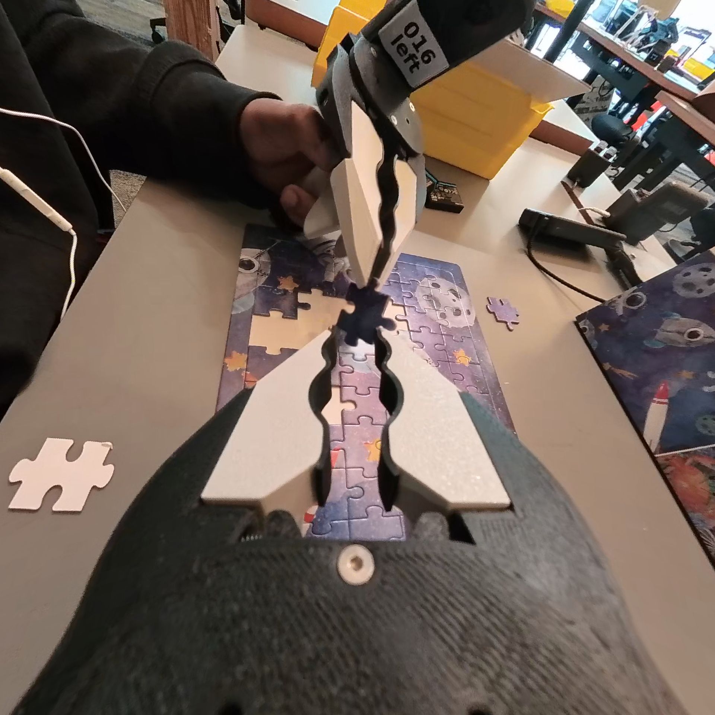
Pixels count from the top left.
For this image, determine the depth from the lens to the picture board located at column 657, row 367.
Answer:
Approximately 27.0 cm
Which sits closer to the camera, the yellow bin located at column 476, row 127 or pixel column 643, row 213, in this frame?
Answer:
The yellow bin located at column 476, row 127
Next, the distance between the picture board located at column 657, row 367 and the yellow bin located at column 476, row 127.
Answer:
Approximately 35.3 cm
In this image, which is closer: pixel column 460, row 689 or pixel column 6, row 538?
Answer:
Pixel column 460, row 689
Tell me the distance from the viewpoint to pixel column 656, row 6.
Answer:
Approximately 166.3 cm
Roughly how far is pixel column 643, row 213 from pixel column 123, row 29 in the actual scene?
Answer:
Approximately 281.4 cm
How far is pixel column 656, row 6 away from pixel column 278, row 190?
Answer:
Approximately 287.0 cm
